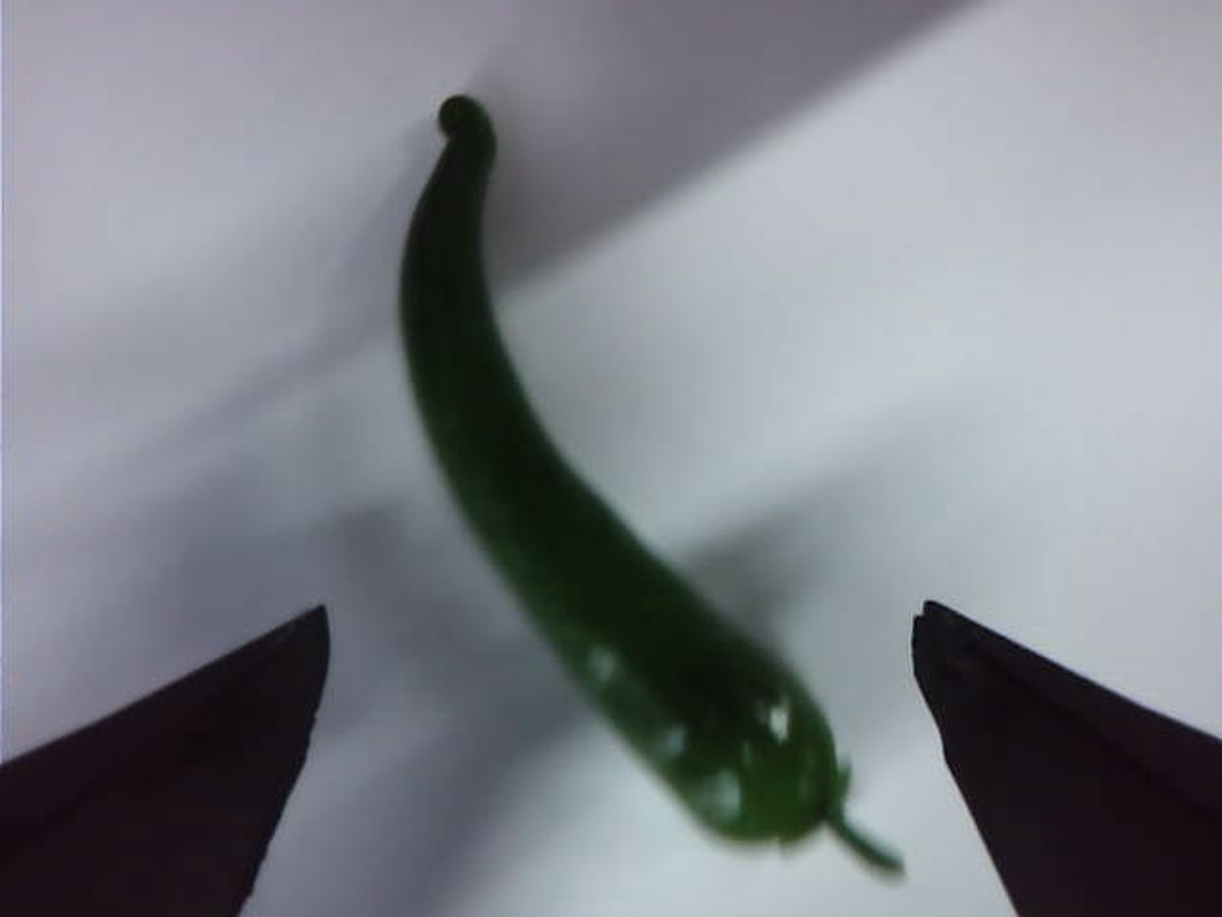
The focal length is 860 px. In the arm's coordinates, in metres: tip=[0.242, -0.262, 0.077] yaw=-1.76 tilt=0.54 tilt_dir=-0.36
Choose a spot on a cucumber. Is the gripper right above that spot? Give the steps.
Cucumber: pixel (594, 554)
Where the gripper would land: (611, 631)
Error right in the image ≈ -0.003 m
Error up in the image ≈ 0.015 m
Image right, in the arm's axes = (cos(yaw), sin(yaw)) = (cos(-1.76), sin(-1.76)) = (-0.188, -0.982)
Image up, in the arm's axes = (-sin(yaw), cos(yaw)) = (0.982, -0.188)
Move = error right × image right + error up × image up = -0.003 × (-0.188, -0.982) + 0.015 × (0.982, -0.188) = (0.015, 0.000) m
Goal = tip + move = (0.242, -0.262) + (0.015, 0.000) = (0.257, -0.262) m
Distance to move = √(0.015² + 0.000²) = 0.015 m
Lined up (within 0.02 m)? 0.015 < 0.02, so yes
